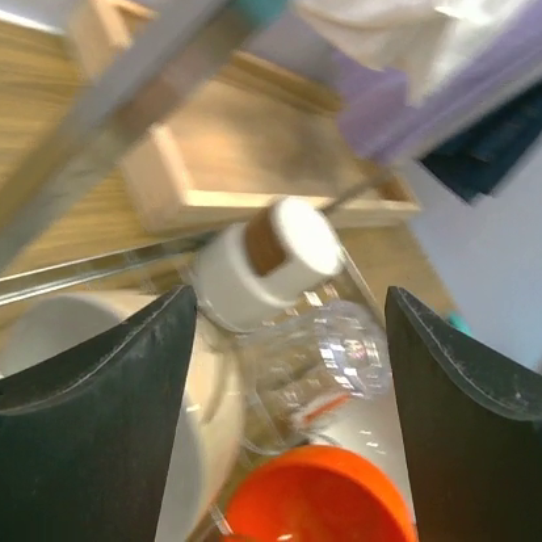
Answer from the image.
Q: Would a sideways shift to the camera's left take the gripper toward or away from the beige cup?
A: toward
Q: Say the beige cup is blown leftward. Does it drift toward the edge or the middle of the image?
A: the edge
